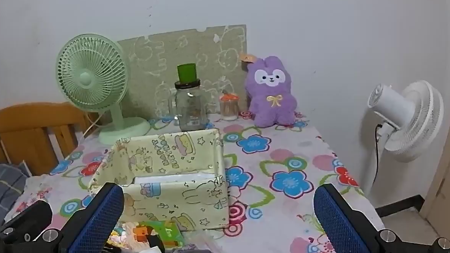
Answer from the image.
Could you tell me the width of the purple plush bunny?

121mm

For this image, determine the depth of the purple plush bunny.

648mm

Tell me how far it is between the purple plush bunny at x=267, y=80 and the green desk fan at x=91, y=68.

473mm

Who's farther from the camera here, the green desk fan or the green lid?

the green lid

